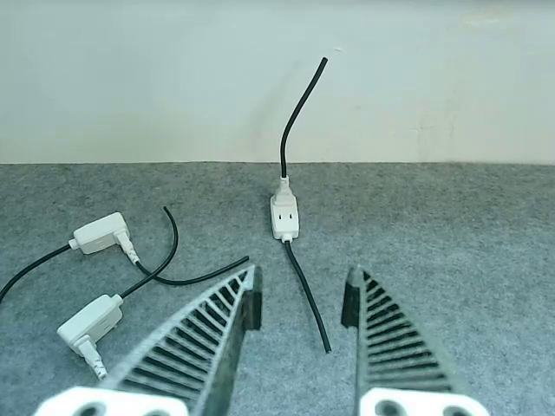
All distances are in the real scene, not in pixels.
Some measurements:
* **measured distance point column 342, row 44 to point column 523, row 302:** 33.5 centimeters
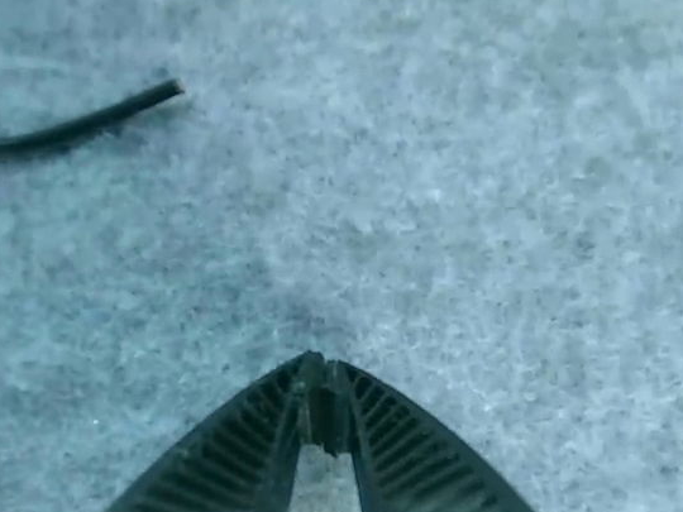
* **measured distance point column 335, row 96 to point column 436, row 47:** 2.7 centimeters
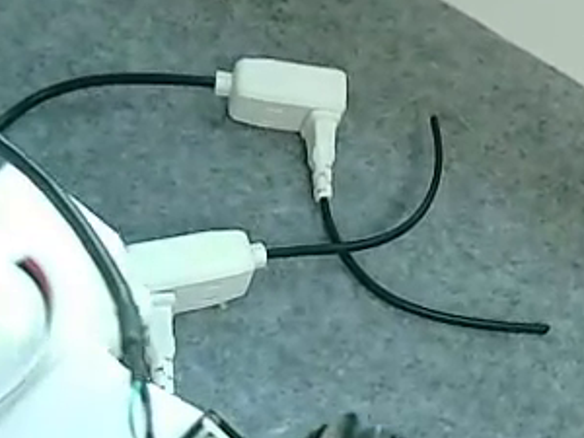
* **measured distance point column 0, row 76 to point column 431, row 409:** 23.4 centimeters
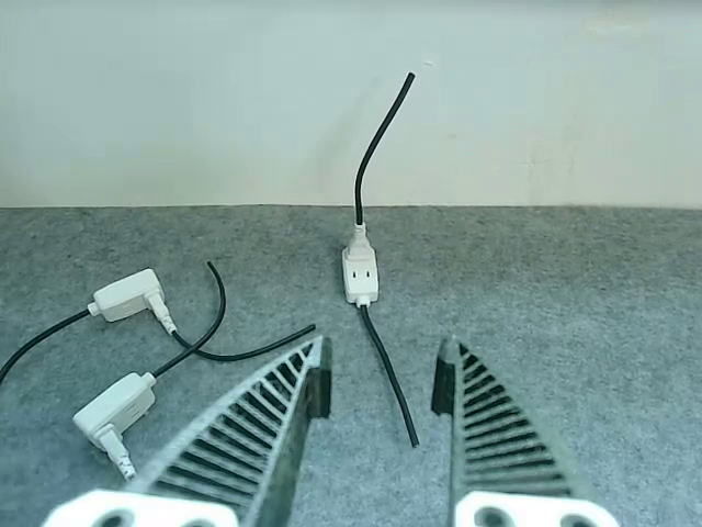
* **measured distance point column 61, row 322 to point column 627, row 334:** 49.7 centimeters
